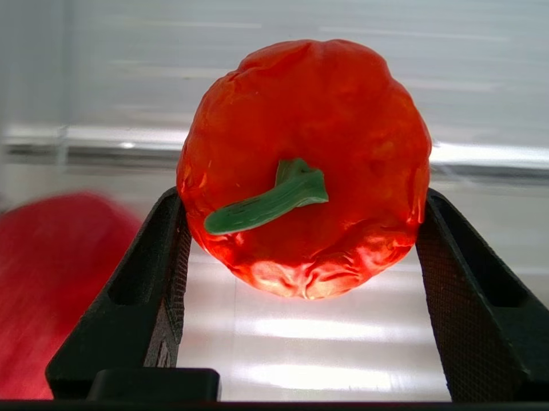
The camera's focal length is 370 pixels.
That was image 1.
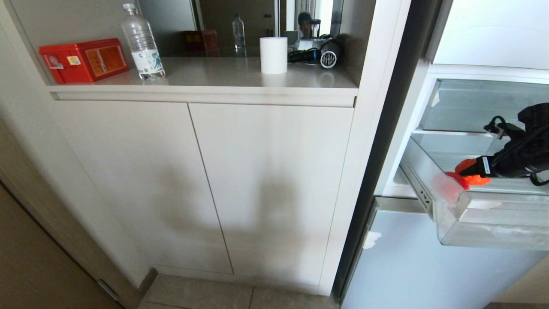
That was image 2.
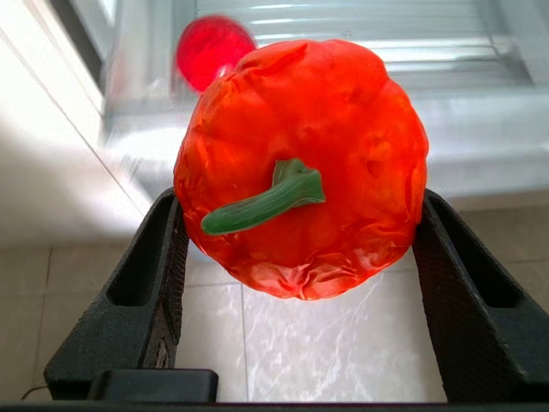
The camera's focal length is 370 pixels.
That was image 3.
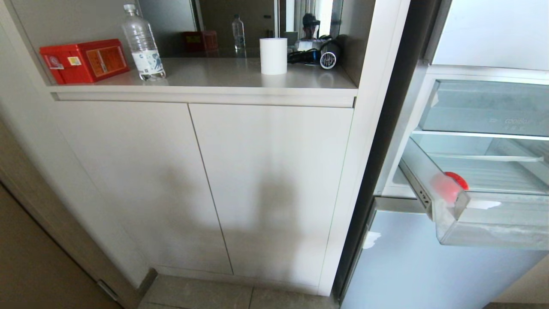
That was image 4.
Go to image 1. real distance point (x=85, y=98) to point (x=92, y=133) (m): 0.019
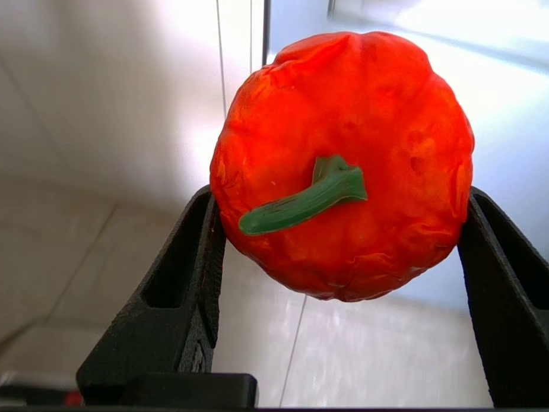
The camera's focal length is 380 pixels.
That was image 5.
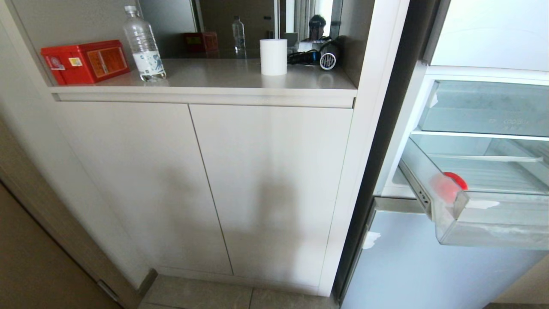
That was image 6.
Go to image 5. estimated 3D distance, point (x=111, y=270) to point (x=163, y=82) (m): 0.557
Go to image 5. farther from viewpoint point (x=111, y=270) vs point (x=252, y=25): point (x=111, y=270)
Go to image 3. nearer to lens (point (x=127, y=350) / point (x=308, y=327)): point (x=127, y=350)
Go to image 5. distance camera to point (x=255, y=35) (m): 0.597
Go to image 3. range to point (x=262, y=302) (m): 1.141
